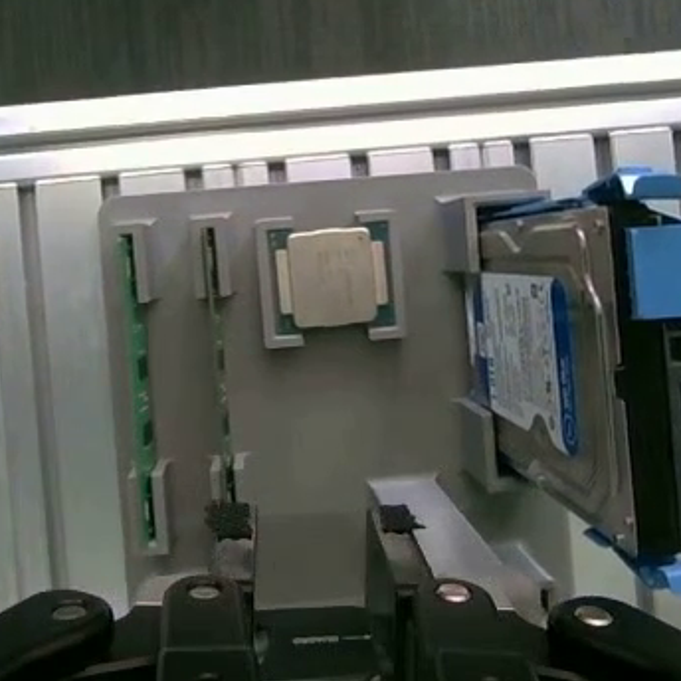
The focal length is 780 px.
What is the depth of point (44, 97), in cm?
120.0
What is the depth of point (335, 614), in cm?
33.0
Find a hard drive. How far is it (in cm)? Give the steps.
Position in the image: (584, 295)
Edges: (580, 198), (591, 524)
Span in the image = sqrt((591 - 580)^2 + (524 - 198)^2) = 326 px
True span: about 10.3 cm
Depth = focal length * true span / span in the image = 780 * 10.3 / 326 = 24.6 cm
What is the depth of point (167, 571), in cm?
35.7
